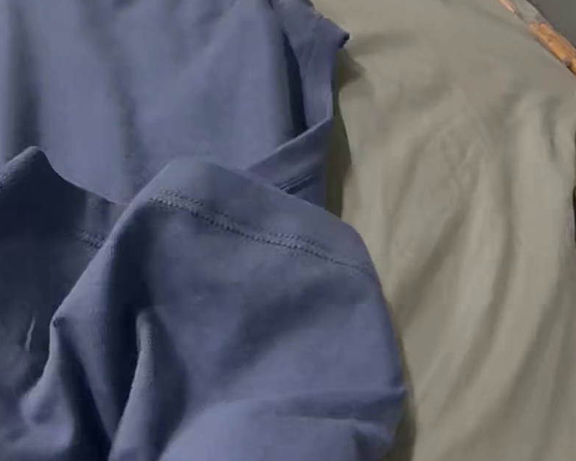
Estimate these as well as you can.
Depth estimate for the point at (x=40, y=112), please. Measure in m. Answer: 0.168
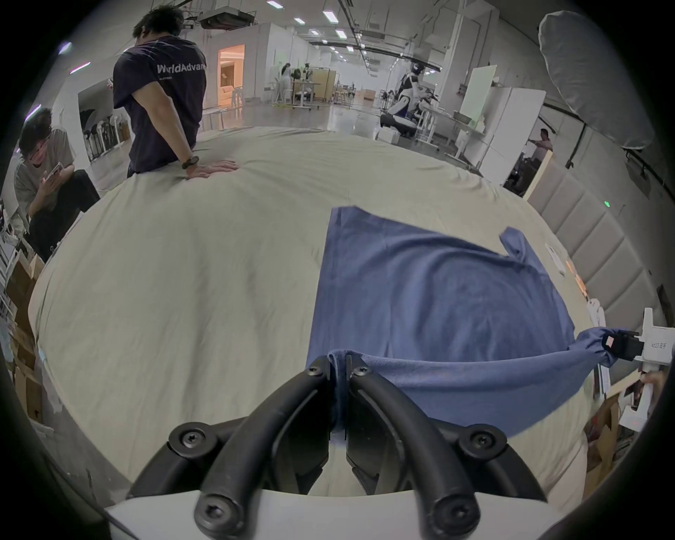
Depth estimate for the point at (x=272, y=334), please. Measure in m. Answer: 0.206
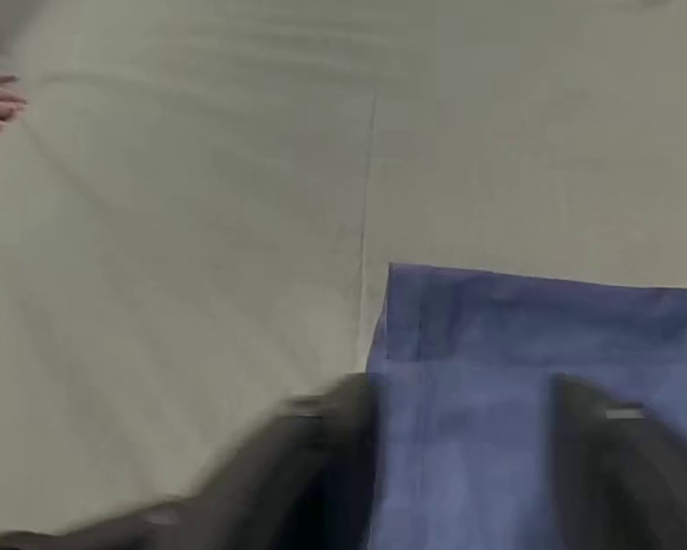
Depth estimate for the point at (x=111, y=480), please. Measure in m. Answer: 0.209
